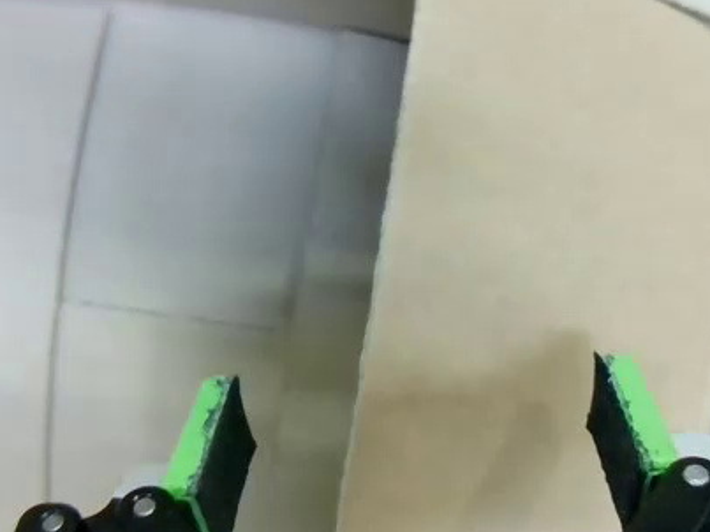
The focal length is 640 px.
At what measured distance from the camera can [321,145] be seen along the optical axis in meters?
0.25

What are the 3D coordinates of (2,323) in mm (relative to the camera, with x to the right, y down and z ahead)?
(-151, 25, 247)

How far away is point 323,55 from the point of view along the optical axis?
0.826 feet

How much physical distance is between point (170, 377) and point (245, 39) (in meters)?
0.14

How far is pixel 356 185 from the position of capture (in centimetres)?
25.4

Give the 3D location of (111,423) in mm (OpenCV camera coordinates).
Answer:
(-102, 66, 252)

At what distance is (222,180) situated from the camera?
251 mm

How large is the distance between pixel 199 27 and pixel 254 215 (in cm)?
8.2

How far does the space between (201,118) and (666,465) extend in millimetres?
213

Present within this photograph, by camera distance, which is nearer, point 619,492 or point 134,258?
point 619,492

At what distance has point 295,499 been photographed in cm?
25.6

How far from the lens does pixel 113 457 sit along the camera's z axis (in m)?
0.25

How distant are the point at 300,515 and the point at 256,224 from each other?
0.12 m

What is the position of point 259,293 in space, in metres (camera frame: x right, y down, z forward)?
(-0.038, 0.011, 0.254)

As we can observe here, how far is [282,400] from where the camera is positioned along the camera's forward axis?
255mm

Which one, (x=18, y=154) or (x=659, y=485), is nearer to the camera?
(x=659, y=485)

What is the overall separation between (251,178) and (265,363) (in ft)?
0.24

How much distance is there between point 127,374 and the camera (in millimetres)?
252

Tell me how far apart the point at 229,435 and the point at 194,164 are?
0.15 meters

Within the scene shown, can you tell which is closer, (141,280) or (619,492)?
(619,492)

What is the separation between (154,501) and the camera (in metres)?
0.10
